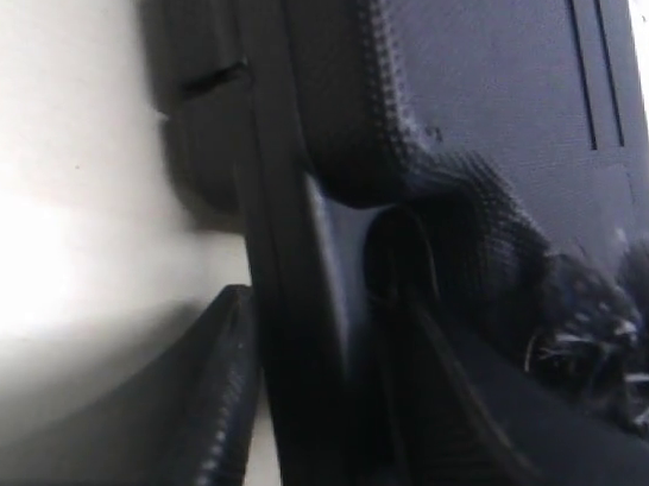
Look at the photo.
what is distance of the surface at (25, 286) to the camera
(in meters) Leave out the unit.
0.105
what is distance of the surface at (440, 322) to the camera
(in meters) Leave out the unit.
0.099
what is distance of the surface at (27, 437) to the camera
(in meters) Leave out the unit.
0.103
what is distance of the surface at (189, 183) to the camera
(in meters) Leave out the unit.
0.132
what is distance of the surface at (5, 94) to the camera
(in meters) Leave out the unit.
0.104
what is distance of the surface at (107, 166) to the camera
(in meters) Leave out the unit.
0.118
